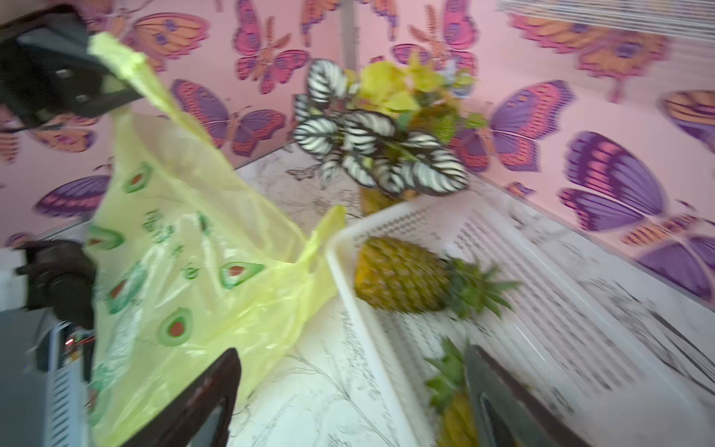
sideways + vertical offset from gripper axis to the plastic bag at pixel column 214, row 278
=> Move 195 millimeters left and 139 millimeters down.
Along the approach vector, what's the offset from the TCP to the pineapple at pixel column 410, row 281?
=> 198 millimeters or so.
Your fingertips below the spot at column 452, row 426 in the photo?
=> No.
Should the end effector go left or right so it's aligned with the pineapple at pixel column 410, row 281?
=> Hmm, right.
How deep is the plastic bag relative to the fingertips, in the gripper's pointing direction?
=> Roughly 218 millimeters.
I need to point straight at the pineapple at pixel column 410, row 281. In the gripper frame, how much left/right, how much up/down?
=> It's 75 millimeters right and 127 millimeters down in the gripper's frame.
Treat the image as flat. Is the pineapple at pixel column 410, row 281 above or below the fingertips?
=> In the image, the pineapple at pixel column 410, row 281 is above the fingertips.
